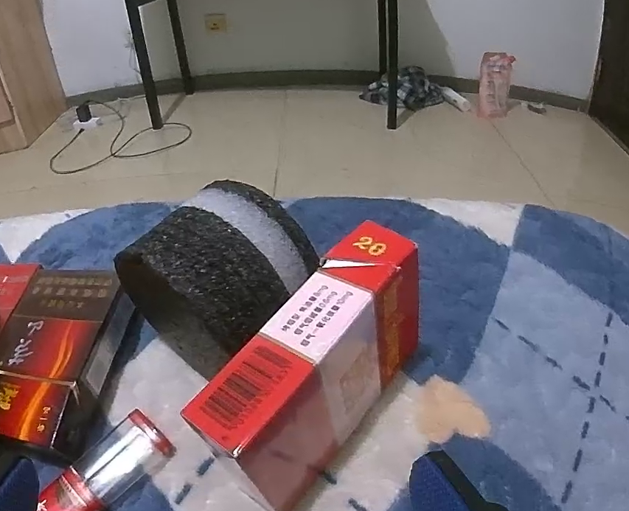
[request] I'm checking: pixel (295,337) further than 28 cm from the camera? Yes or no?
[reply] no
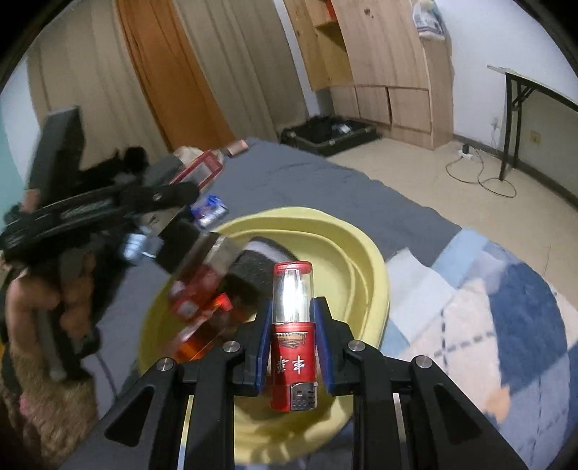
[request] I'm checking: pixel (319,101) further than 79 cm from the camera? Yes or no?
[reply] yes
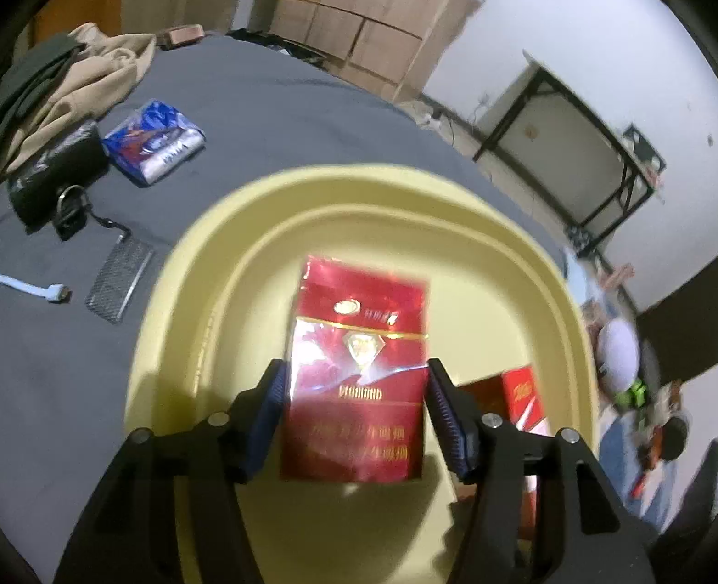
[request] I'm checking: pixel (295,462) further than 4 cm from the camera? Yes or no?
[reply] yes
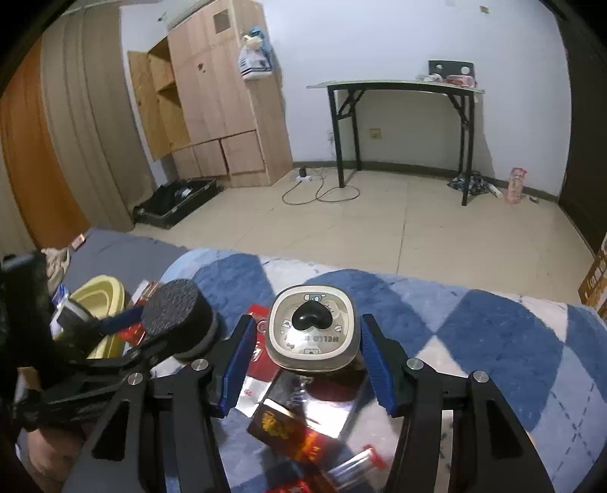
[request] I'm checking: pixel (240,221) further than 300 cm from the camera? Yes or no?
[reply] no
